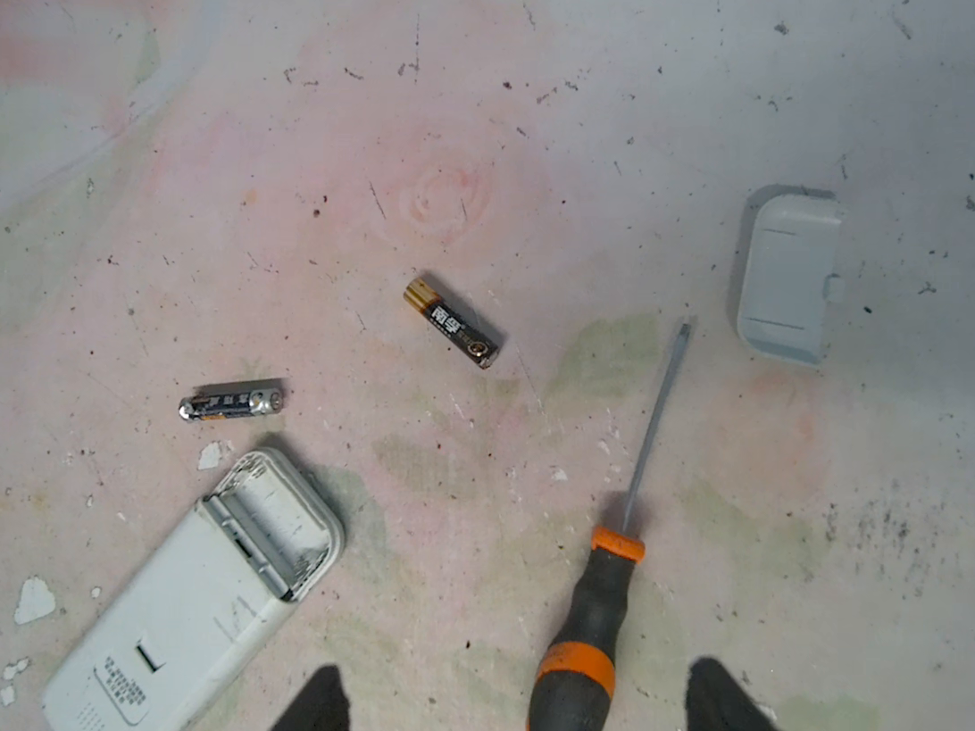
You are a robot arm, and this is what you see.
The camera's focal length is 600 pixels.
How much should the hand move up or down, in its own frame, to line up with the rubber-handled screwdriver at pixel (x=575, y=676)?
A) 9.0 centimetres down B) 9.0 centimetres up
A
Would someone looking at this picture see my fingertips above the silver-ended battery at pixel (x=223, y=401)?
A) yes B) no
B
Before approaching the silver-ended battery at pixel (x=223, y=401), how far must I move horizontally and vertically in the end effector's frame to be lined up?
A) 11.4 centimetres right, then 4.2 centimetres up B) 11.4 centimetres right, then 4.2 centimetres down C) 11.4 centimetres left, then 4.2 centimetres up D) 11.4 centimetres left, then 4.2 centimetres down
D
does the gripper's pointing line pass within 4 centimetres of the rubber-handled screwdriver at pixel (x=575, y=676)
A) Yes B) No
B
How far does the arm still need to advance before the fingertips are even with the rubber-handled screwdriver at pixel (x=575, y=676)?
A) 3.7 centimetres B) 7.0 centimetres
B
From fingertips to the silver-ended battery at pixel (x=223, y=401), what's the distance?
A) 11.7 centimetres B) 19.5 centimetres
B
